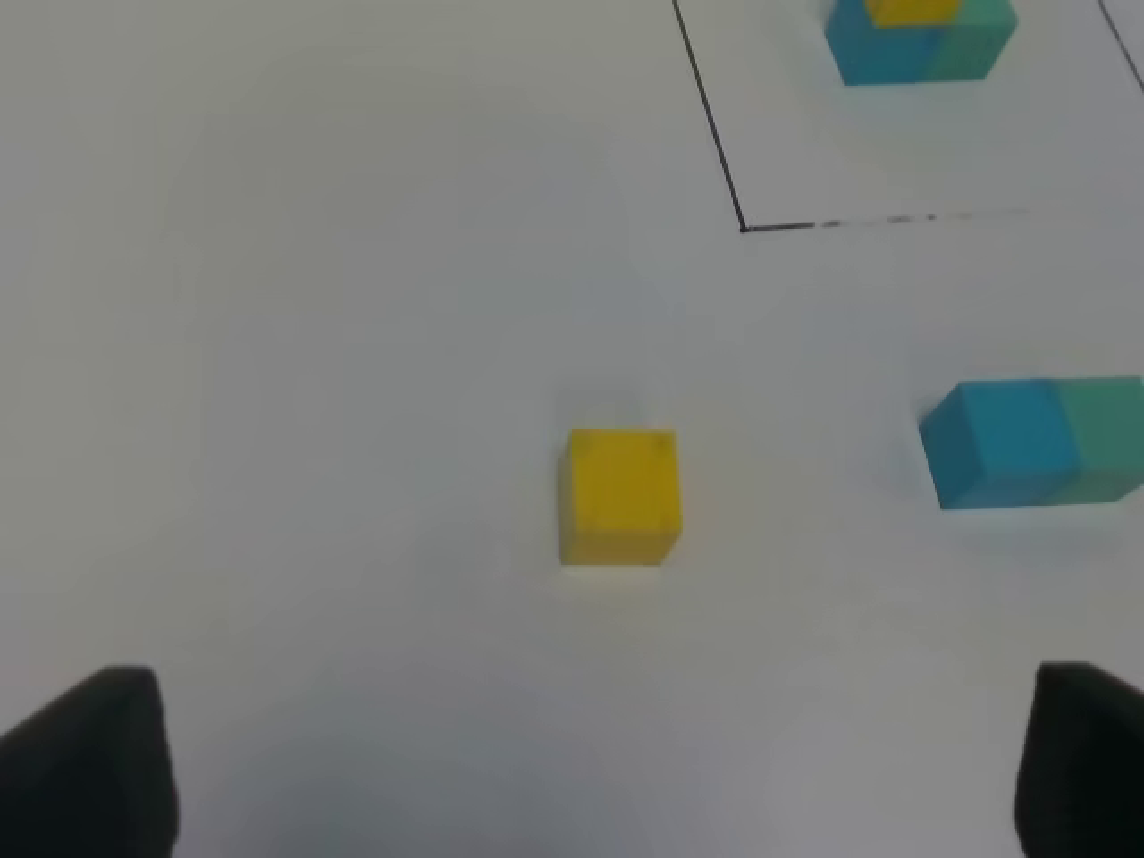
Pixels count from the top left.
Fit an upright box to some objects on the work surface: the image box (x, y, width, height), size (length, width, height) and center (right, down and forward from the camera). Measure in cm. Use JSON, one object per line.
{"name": "blue cube", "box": [921, 379, 160, 130], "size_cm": [4.4, 4.2, 3.8], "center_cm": [17.2, 0.9, 44.4]}

